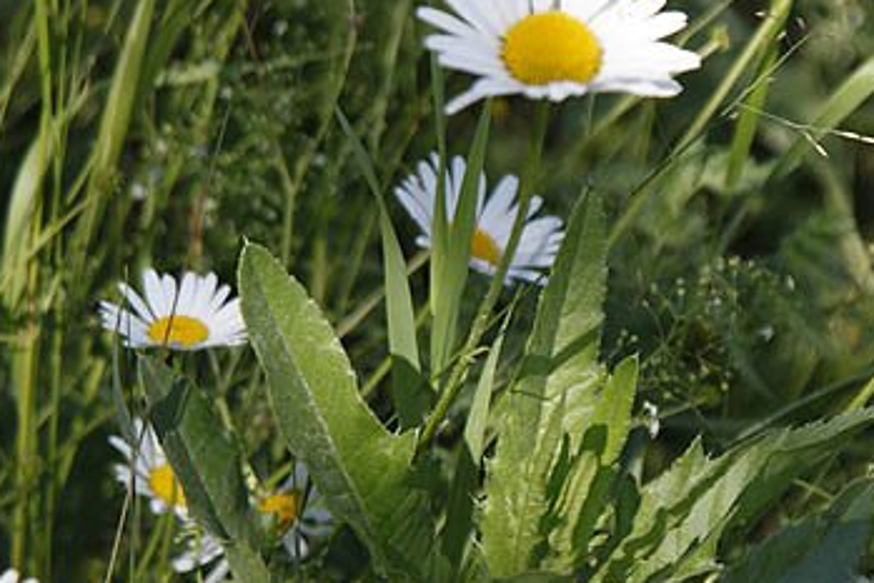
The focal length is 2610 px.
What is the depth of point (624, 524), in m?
0.441
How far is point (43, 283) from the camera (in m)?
0.551
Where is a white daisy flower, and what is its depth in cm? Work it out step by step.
Pixel: (552, 26)
Edge pixels: (419, 8), (699, 58)
Size in the image = √((699 - 419)² + (58 - 8)²) = 284 px
Actual size ≈ 4.7 cm
Depth = focal length × actual size / size in the image = 2610 × 4.7 / 284 = 43.2 cm
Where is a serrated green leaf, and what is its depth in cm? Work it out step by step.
Pixel: (547, 399)
Edge pixels: (497, 574), (592, 203)
Size in the image = √((592 - 497)² + (574 - 203)²) = 383 px
Actual size ≈ 6.5 cm
Depth = focal length × actual size / size in the image = 2610 × 6.5 / 383 = 44.3 cm
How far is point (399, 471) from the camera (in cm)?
43.2
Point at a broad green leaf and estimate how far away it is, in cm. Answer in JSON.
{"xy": [349, 451], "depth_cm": 43.7}
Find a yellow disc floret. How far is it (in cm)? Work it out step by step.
Pixel: (552, 48)
Edge pixels: (504, 46), (599, 53)
Size in the image = √((599 - 504)² + (53 - 46)²) = 95 px
Actual size ≈ 1.5 cm
Depth = focal length × actual size / size in the image = 2610 × 1.5 / 95 = 41.2 cm
